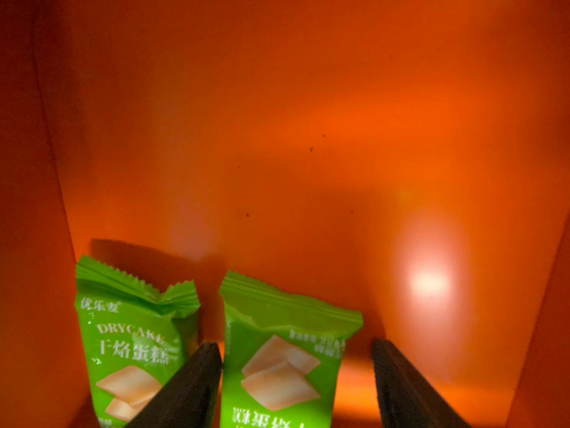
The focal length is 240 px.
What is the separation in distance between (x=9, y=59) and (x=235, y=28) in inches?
3.09

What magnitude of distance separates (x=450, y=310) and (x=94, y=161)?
0.143m

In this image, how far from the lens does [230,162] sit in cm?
8.6

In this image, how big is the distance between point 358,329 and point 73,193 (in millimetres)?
125

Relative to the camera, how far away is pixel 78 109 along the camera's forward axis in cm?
9.2

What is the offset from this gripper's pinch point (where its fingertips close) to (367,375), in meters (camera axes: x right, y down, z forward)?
(0.031, 0.010, 0.002)

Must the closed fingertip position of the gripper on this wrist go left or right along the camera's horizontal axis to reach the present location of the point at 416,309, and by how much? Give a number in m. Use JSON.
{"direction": "right", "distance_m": 0.045}

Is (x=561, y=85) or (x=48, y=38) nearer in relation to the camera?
(x=561, y=85)

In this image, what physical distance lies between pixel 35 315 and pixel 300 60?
0.129 meters

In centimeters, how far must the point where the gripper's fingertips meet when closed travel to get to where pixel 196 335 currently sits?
4.1

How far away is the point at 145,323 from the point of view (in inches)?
3.64

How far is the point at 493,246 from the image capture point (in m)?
0.076

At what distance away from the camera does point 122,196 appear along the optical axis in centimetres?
9.7

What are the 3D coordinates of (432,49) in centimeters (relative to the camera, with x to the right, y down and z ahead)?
(4.2, -4.4, 6.7)

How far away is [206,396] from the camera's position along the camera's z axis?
0.275 feet

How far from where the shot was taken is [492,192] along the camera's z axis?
7.3 cm

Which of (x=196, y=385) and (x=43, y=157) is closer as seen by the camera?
(x=196, y=385)

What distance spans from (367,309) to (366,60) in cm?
7.9

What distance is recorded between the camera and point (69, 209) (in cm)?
10.3

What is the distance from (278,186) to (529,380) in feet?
0.359

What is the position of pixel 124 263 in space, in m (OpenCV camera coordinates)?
(-0.068, 0.020, 0.105)

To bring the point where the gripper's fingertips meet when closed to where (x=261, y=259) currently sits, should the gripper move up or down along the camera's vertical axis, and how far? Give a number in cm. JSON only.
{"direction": "up", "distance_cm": 3.4}

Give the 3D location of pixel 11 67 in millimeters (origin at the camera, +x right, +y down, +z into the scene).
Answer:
(-93, -47, 86)

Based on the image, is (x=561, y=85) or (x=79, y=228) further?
(x=79, y=228)

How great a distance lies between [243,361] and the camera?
86 millimetres
